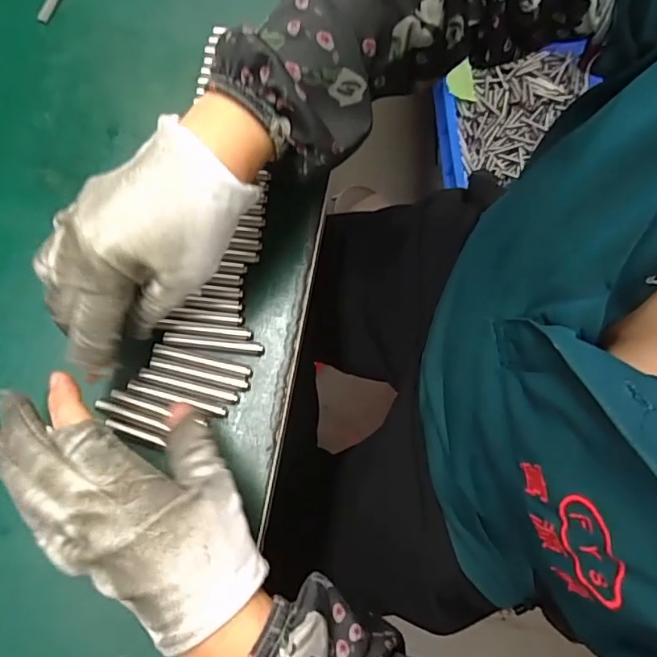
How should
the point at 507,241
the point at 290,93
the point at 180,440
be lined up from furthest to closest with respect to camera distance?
the point at 507,241, the point at 180,440, the point at 290,93

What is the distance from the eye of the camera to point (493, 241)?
33.2 cm

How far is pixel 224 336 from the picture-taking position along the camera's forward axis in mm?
313

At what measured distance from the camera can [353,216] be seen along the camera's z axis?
456mm

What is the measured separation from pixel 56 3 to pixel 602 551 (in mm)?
468

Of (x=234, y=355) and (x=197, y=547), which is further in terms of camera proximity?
(x=234, y=355)

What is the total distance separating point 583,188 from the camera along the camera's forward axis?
0.238m

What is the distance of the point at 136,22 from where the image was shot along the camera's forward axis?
1.256 feet

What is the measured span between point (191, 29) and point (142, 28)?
0.035 m

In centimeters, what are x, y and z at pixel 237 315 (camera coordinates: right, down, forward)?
(-5.4, -0.8, 31.6)

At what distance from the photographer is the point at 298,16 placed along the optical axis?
238mm

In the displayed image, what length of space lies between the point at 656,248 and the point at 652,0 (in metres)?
0.106

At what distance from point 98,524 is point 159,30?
0.337 meters

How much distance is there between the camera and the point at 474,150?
3.405ft

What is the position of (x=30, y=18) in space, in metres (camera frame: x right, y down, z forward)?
(-0.208, -0.217, 0.372)

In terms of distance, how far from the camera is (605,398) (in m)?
0.198

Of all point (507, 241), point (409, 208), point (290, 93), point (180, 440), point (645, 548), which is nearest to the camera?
point (645, 548)

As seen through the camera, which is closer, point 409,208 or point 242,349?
point 242,349

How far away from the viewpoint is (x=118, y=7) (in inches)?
14.98

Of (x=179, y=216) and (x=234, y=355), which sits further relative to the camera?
(x=234, y=355)

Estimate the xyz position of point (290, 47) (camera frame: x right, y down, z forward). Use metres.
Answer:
(-0.017, -0.126, 0.238)

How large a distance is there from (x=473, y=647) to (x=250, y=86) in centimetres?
48.0

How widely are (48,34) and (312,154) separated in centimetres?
25.1
